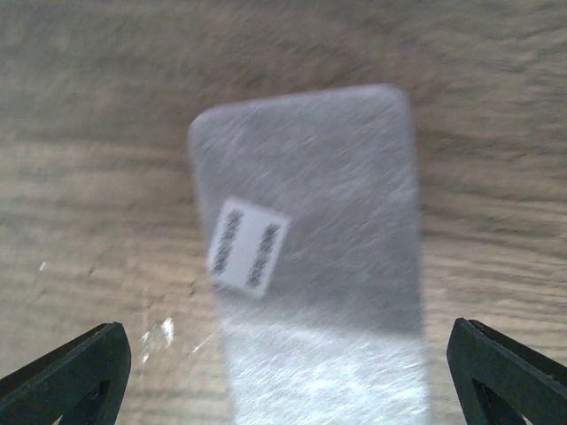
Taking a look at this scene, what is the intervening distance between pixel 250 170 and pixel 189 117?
0.04 metres

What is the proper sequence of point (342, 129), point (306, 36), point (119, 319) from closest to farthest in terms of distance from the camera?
point (342, 129)
point (306, 36)
point (119, 319)

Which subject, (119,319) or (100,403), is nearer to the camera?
(100,403)

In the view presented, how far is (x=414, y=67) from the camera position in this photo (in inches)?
5.02

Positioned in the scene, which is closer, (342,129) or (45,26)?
(342,129)

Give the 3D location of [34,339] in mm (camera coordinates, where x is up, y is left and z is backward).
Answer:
(-56, 114, -156)

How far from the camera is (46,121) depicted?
0.461 ft

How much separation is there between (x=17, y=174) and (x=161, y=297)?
3.14 inches

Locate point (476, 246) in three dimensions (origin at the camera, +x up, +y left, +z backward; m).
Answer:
(-0.012, -0.074, -0.135)

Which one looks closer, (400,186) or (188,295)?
(400,186)

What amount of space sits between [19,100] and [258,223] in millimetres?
114

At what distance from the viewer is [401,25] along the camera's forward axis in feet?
0.41

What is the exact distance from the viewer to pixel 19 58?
0.14 meters

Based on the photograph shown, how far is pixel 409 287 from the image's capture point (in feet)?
0.38

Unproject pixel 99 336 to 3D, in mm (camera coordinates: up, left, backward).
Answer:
(-29, 45, -82)

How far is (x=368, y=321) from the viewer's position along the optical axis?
0.12 m

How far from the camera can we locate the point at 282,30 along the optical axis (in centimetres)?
12.9

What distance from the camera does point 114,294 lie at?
149mm

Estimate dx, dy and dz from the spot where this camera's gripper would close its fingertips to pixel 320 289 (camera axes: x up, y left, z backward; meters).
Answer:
(0.010, -0.011, -0.022)

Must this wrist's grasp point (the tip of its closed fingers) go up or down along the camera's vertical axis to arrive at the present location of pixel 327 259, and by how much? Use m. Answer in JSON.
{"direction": "up", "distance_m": 0.020}

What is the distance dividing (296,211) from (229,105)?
0.174ft

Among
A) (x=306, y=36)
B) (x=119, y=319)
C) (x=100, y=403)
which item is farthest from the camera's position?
(x=119, y=319)

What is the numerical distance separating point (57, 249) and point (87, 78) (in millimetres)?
73

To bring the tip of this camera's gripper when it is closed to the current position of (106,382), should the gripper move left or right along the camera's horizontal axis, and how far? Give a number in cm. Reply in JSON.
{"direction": "left", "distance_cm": 4.5}

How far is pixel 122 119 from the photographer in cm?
13.8

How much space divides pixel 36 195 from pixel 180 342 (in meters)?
0.09

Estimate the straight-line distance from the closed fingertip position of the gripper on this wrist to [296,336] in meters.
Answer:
0.03
